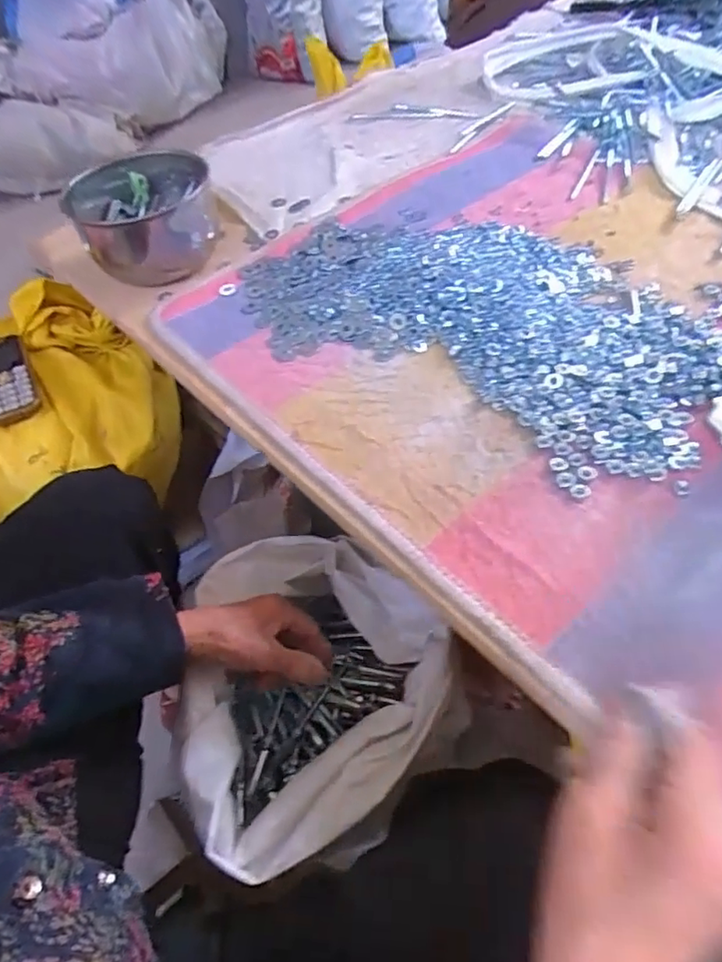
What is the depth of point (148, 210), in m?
0.616
